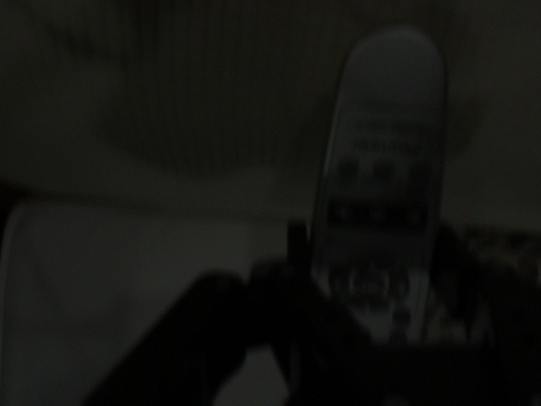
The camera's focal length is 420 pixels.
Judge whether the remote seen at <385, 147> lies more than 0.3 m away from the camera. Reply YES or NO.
NO
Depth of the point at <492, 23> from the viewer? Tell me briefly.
0.16 m, roughly.
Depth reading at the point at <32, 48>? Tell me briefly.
Looks like 0.18 m.
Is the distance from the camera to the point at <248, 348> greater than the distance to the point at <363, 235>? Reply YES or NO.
NO
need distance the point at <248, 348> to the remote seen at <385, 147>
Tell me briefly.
approx 0.08 m
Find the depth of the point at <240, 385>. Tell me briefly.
Roughly 0.36 m.
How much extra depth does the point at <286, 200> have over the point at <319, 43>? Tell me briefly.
Around 0.13 m deeper.
